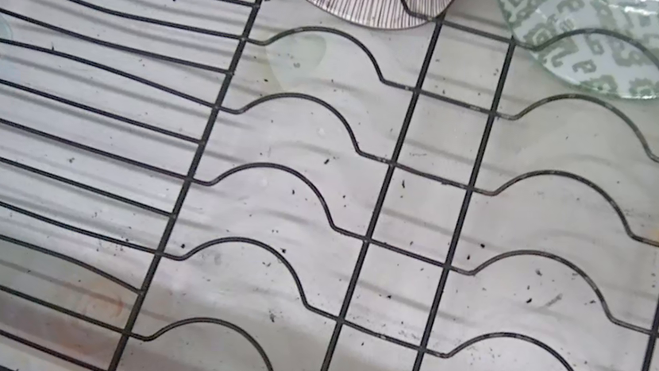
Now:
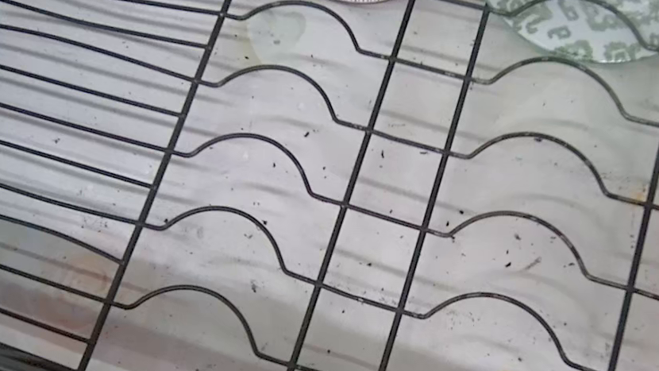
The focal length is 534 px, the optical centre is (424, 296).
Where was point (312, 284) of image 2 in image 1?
[334, 319]
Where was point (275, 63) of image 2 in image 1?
[298, 91]
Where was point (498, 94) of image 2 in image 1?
[521, 127]
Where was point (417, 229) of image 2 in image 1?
[440, 266]
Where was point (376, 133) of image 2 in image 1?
[400, 167]
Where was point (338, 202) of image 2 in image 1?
[361, 237]
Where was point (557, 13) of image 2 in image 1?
[583, 47]
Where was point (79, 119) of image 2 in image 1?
[94, 140]
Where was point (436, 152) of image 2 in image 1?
[460, 188]
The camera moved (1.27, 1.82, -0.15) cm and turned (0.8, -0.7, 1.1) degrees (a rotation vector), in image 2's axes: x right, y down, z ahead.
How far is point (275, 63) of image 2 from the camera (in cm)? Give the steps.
In image 1: (298, 91)
Lens distortion: small, but non-square pixels can throw off triangulation
Depth by eye ≈ 26.6 cm
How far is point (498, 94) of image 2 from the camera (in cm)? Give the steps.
In image 1: (521, 127)
Lens distortion: small, but non-square pixels can throw off triangulation
Depth by eye ≈ 25.5 cm
